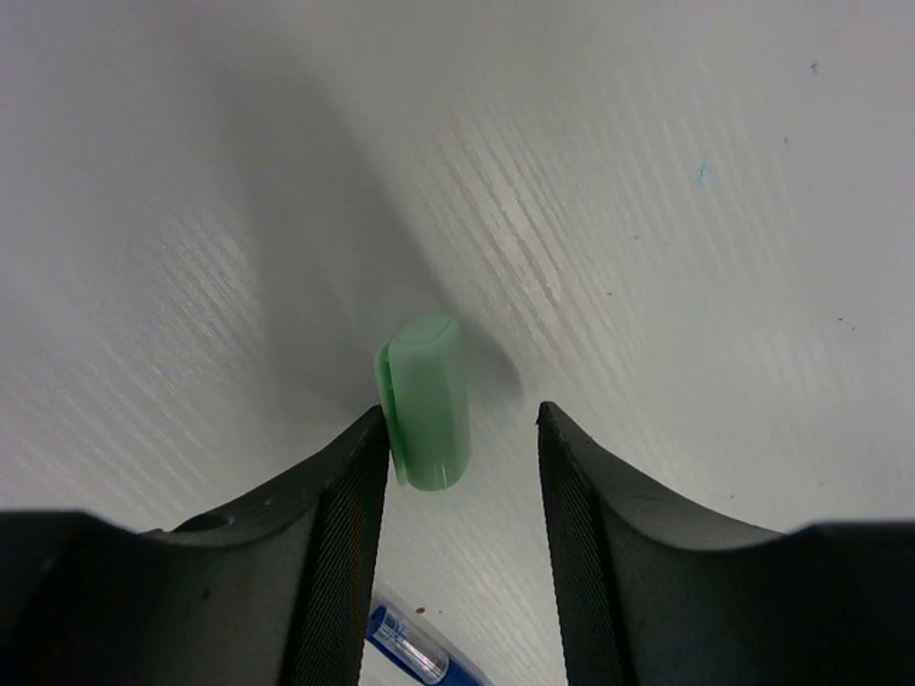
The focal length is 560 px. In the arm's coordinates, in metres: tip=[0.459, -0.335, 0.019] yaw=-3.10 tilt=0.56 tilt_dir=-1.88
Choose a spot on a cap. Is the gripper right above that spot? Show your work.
Cap: at (425, 403)
Spot straight below the gripper: (459, 415)
Error right in the image ≈ -0.011 m
Error up in the image ≈ 0.009 m
Image right, in the arm's axes = (cos(yaw), sin(yaw)) = (cos(-3.10), sin(-3.10)) = (-0.999, -0.042)
Image up, in the arm's axes = (-sin(yaw), cos(yaw)) = (0.042, -0.999)
Move = error right · image right + error up · image up = -0.011 · (-0.999, -0.042) + 0.009 · (0.042, -0.999) = (0.011, -0.009) m
Target = tip + move = (0.459, -0.335) + (0.011, -0.009) = (0.470, -0.344) m
Length of the move = √(0.011² + (-0.009)²) = 0.014 m
Lined up (within 0.02 m)? 0.014 < 0.02, so yes
